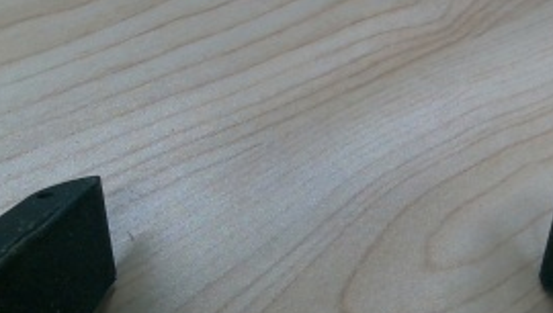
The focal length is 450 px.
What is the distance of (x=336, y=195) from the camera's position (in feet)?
0.336

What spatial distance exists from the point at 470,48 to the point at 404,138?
0.036 meters

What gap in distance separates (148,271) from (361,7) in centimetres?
9.2

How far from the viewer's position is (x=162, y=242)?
0.098 metres

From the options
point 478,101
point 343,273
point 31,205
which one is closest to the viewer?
point 31,205

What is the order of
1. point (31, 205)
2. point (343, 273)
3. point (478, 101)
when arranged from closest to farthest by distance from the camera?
1. point (31, 205)
2. point (343, 273)
3. point (478, 101)

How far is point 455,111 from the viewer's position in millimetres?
113

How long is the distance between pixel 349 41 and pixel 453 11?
0.108 feet

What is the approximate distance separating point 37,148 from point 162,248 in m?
0.042

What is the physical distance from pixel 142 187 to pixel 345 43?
2.59 inches

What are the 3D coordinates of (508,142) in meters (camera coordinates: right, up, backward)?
(0.057, 0.003, -0.108)

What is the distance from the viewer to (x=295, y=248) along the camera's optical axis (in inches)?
3.80

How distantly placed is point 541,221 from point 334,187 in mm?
48

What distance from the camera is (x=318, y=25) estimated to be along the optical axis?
0.127 metres

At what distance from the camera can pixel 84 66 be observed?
0.401 ft

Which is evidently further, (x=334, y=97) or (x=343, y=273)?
(x=334, y=97)

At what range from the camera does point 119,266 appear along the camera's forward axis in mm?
96

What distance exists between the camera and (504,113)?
0.368ft

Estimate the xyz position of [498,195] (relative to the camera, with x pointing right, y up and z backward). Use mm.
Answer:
(52, -9, -101)

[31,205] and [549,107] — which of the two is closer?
[31,205]

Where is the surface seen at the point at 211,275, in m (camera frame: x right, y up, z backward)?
(-0.014, -0.026, -0.094)

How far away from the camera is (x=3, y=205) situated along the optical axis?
103mm

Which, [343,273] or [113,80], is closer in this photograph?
[343,273]
